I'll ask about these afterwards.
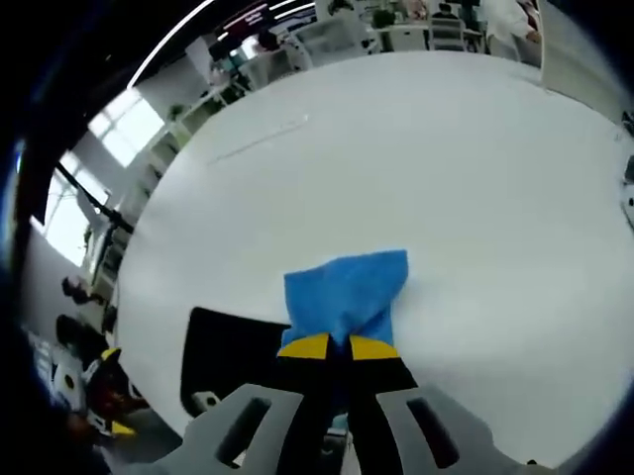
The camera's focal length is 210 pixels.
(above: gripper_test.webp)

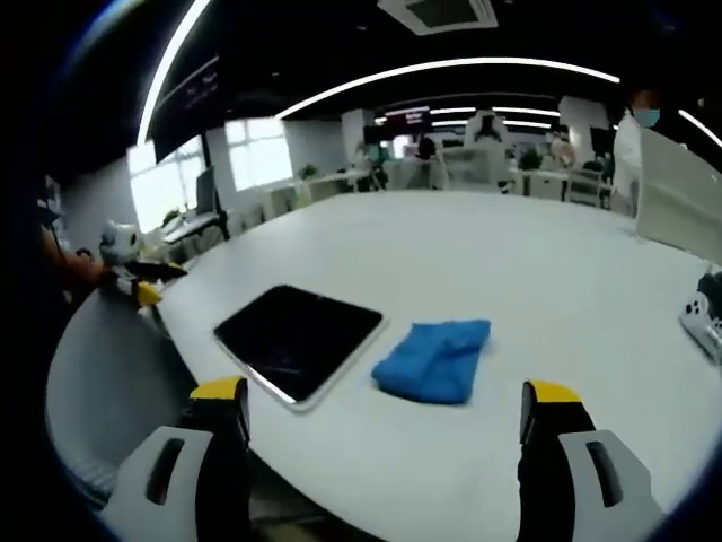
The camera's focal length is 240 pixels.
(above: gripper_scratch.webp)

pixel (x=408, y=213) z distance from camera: 76.2 cm
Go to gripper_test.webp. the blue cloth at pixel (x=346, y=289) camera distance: 11.2 cm
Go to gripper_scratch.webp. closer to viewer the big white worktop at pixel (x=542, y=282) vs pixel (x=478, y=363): Pixel (x=478, y=363)
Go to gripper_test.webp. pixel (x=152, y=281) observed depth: 32.3 cm
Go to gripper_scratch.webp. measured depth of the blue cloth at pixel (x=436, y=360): 20.6 cm
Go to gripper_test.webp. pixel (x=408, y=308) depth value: 16.1 cm
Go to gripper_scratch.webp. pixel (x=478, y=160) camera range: 153.9 cm
